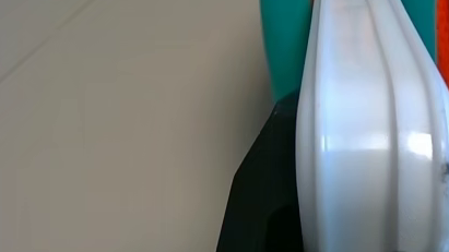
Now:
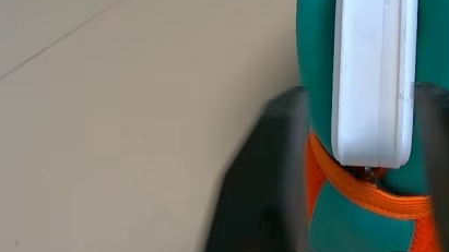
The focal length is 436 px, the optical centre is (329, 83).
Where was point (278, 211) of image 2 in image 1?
on the gripper
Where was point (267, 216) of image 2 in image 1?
on the gripper
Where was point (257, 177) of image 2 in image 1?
on the gripper
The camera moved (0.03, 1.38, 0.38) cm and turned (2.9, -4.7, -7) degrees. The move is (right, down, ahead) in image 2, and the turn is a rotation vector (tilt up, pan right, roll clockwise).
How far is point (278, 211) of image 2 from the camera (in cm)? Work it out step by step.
In image 1: it moves with the camera, so can't triangulate
Depth by eye ≈ 7.9 cm
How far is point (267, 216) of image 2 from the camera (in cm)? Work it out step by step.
In image 1: it moves with the camera, so can't triangulate
Depth by eye ≈ 7.8 cm
